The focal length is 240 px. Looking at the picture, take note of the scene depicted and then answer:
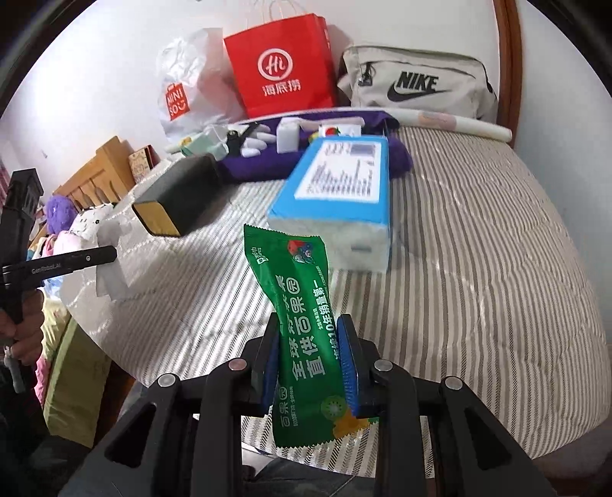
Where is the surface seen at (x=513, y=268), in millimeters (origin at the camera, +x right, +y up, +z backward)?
(196, -8, -164)

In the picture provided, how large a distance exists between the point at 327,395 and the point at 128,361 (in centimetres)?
21.0

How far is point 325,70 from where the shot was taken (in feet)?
1.318

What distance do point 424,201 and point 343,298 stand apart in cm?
15.4

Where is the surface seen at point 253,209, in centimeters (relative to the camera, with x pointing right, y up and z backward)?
(-7.2, 6.3, -28.3)

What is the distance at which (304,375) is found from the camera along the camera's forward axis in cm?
9.8

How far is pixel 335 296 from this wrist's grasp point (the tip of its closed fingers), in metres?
0.059

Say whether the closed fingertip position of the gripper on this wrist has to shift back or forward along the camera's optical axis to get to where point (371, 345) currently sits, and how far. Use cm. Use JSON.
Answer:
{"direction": "back", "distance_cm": 3.4}

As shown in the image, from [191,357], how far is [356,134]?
1.102 ft

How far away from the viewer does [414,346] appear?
0.483 ft

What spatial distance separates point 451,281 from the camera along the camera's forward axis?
0.173 meters

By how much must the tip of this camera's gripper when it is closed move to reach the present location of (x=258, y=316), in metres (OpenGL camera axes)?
(-0.044, -0.009, -0.055)

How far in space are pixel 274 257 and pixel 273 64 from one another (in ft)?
1.742

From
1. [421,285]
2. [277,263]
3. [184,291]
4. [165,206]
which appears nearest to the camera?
[277,263]

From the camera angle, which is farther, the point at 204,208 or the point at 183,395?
the point at 204,208

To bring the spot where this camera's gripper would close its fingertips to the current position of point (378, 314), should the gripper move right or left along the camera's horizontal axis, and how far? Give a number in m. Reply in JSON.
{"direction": "right", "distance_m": 0.050}

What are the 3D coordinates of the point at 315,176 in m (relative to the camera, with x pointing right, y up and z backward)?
(0.004, 0.071, -0.191)

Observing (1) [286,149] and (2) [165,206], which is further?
(1) [286,149]

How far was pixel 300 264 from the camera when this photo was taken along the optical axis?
0.131 meters

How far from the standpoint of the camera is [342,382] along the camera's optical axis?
10.0cm

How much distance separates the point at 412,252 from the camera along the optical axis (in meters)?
0.199

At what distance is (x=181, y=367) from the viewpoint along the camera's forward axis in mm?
162

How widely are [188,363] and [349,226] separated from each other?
0.550ft

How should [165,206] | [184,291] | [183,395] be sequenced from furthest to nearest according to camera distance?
[165,206] → [184,291] → [183,395]

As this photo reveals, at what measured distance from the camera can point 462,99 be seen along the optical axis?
329 millimetres

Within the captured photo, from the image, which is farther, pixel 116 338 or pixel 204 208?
pixel 204 208

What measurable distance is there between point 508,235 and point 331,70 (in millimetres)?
513
